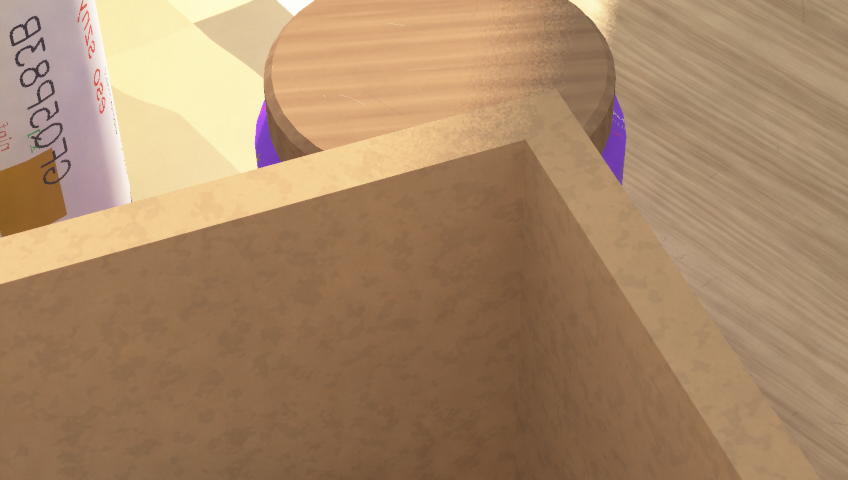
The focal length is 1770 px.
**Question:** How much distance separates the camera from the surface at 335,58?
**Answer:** Approx. 40.9cm.

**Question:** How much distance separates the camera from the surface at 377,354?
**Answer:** Approx. 34.9cm.

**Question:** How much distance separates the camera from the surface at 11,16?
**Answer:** Approx. 41.4cm.

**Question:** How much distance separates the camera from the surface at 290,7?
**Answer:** Approx. 195.9cm.

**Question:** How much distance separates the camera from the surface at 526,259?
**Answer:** Approx. 34.2cm.

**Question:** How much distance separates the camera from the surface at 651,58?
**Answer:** Approx. 60.5cm.

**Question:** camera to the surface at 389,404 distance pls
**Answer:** Approx. 36.1cm.

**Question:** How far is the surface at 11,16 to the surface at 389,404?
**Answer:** Approx. 13.5cm.

